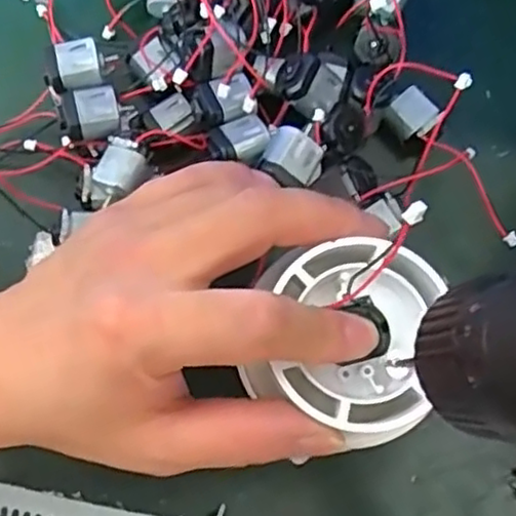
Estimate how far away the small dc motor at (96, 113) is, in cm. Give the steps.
Endpoints: (59, 113), (125, 113)
True span ≈ 2.6 cm
Apparent span = 125 - 59 = 66 px
Focal length ≈ 690 px
Depth = focal length * true span / apparent span = 690 * 2.6 / 66 = 27.2 cm
